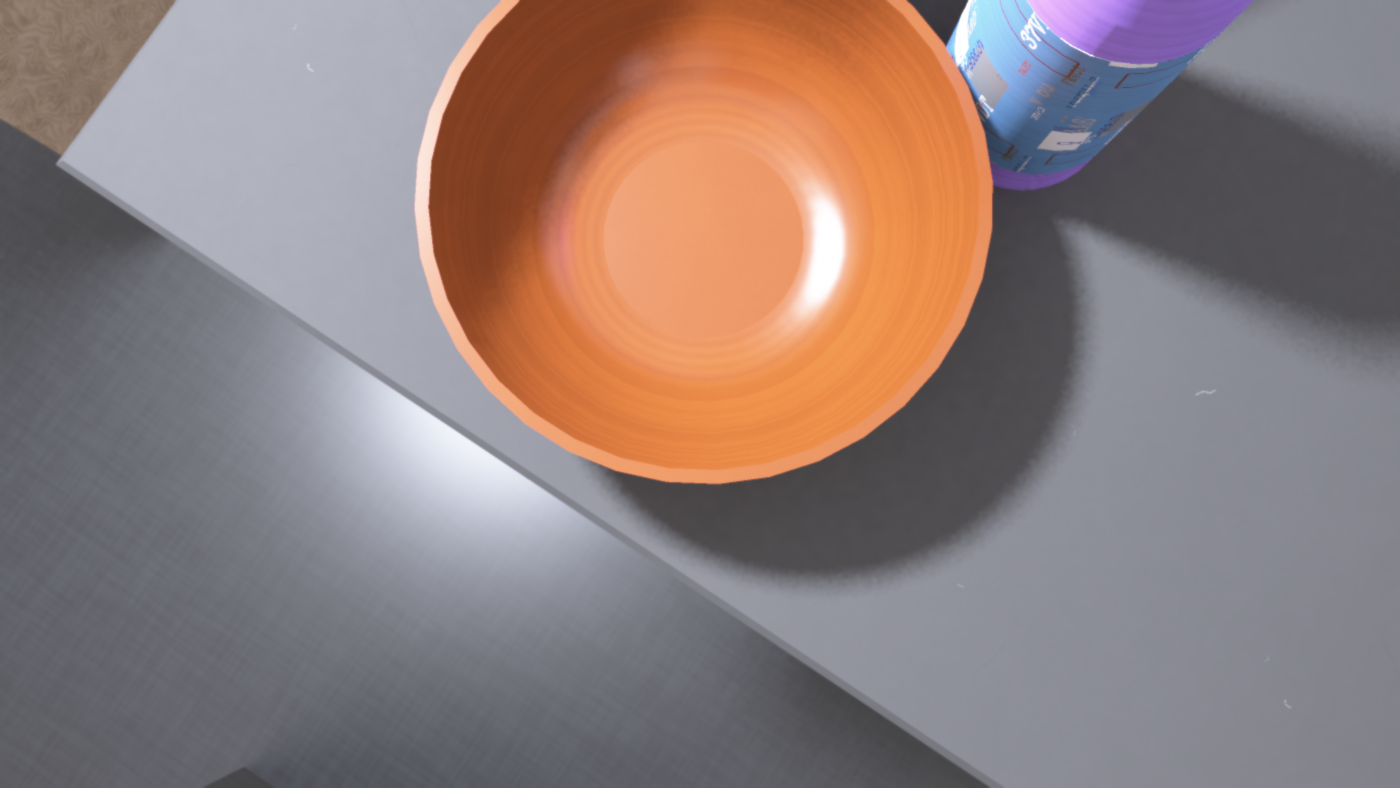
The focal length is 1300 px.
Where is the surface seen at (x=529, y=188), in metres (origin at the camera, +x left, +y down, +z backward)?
(0.043, -0.052, -0.328)

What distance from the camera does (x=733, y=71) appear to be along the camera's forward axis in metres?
0.334

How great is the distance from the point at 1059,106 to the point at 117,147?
24.0 centimetres

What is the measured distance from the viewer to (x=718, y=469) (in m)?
0.288

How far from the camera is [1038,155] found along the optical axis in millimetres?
313

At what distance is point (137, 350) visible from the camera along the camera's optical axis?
1090 millimetres

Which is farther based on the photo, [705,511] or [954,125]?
[705,511]

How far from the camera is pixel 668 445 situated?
1.002 feet

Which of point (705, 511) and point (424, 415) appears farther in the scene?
point (424, 415)

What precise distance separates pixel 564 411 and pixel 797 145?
0.097 m

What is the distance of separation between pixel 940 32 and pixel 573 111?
101mm

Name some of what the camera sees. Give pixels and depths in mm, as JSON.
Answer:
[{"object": "bowl", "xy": [703, 223], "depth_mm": 338}]

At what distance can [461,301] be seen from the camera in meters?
0.299

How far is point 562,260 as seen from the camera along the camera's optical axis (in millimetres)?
334

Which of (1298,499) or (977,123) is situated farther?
(1298,499)

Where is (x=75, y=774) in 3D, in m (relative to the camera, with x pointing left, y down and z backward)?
(0.505, 0.308, -1.051)

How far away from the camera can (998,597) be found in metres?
0.331

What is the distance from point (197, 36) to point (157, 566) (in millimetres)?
822
